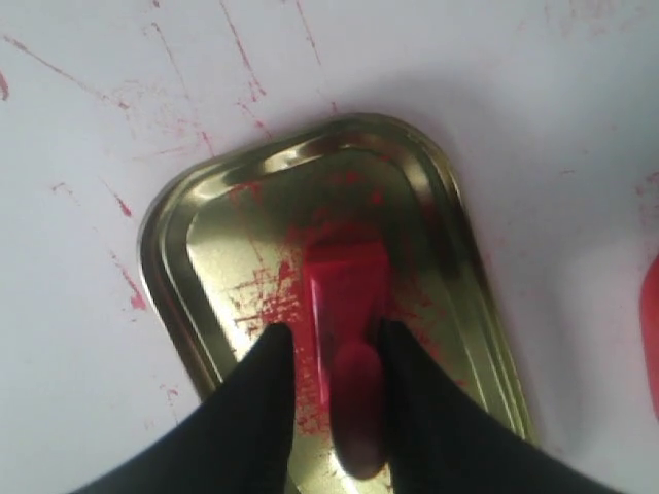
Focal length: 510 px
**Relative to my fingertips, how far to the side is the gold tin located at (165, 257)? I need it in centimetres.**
4.6 cm left

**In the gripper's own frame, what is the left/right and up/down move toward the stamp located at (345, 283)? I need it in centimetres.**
0.3 cm right, 1.5 cm up

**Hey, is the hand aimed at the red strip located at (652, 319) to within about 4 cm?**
no

